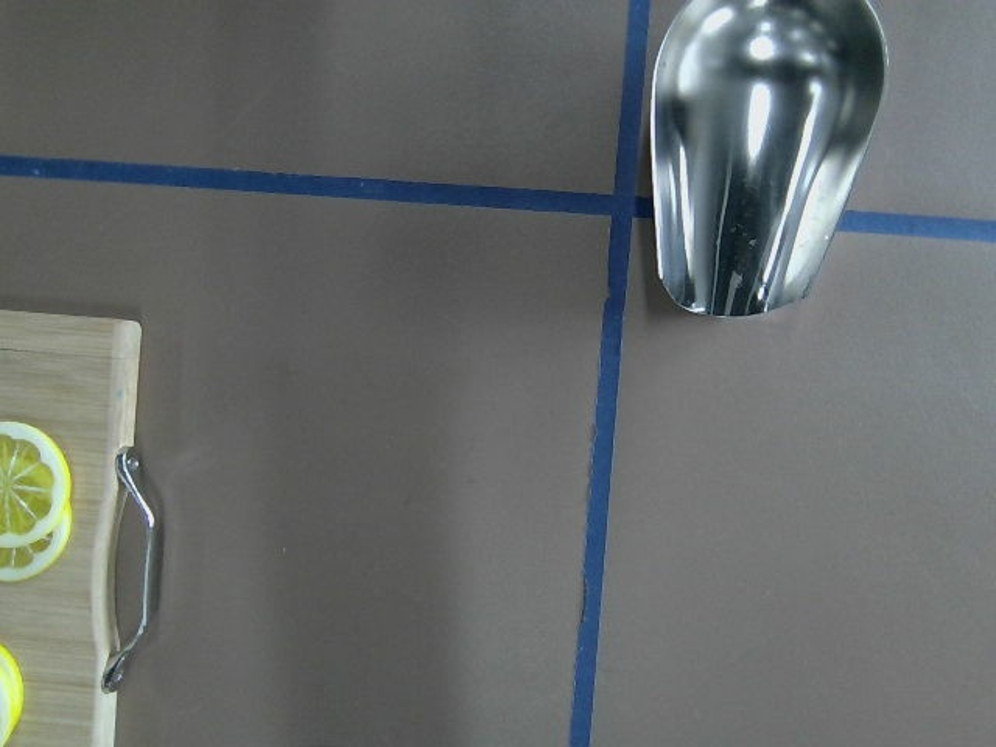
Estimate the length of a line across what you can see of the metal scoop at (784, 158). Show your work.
Physical size: about 9.1 cm
Edges: (651, 158), (864, 158)
Size in pixels = 864 - 651 = 213 px
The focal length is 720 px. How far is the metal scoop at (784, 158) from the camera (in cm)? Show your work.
Depth = focal length * physical size / size in pixels = 720 * 9.1 / 213 = 30.8 cm
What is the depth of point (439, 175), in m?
0.343
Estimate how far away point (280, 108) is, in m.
0.344
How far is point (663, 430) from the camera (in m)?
0.343
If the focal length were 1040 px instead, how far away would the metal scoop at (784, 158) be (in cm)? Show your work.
Depth = focal length * physical size / size in pixels = 1040 * 9.1 / 213 = 44.4 cm
